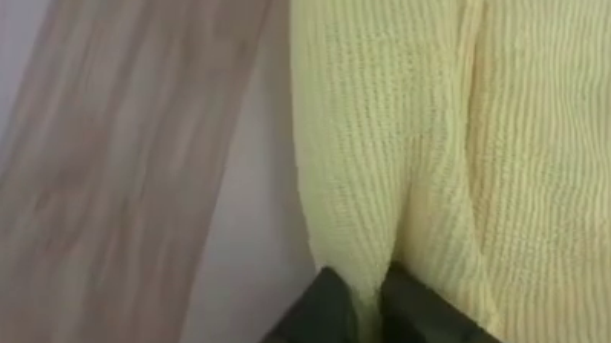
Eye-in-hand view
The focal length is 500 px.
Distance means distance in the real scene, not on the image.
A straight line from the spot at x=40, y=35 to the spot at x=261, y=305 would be 6 cm long.
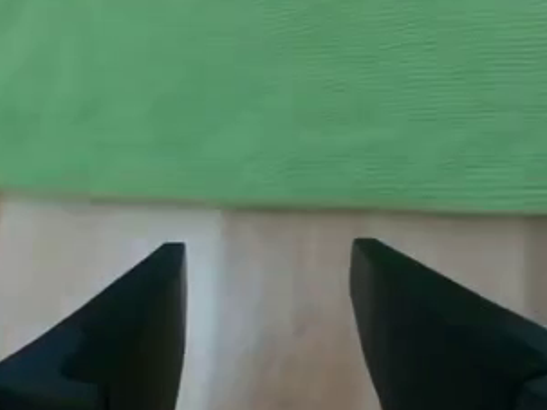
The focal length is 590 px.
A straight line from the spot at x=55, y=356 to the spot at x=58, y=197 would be 16 cm long.
